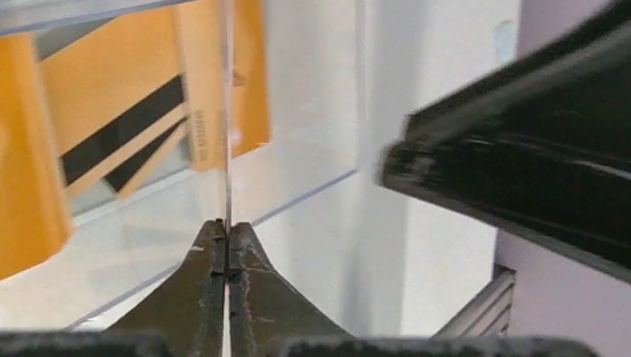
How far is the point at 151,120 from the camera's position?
0.786 ft

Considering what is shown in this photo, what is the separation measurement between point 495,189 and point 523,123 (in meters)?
0.020

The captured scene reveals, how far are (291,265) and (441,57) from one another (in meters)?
0.202

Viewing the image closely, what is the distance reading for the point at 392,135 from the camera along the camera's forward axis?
416mm

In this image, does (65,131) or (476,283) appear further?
(476,283)

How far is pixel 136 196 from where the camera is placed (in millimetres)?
246

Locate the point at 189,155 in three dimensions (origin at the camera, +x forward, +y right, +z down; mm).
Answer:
(263, -59, -11)

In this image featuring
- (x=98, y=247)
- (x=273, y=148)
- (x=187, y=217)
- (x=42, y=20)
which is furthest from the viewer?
(x=273, y=148)

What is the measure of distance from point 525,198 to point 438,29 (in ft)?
0.952

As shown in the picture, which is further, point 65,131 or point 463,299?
point 463,299

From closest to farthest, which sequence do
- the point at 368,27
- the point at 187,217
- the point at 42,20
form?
the point at 42,20 → the point at 187,217 → the point at 368,27

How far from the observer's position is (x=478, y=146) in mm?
170

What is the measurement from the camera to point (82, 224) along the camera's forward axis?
0.229 meters

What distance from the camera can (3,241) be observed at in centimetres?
18.5

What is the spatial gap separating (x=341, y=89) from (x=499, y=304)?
1.427 ft

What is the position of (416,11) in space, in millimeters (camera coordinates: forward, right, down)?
(401, 68, -115)

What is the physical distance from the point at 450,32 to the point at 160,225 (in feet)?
0.933

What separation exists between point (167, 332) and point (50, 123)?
0.144 meters

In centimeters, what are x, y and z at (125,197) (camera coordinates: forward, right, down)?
(24.1, -8.4, 0.8)

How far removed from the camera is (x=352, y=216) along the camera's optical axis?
1.315 feet

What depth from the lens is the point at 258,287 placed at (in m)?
0.098

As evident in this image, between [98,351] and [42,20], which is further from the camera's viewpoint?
[42,20]

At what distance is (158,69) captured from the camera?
23.5 centimetres
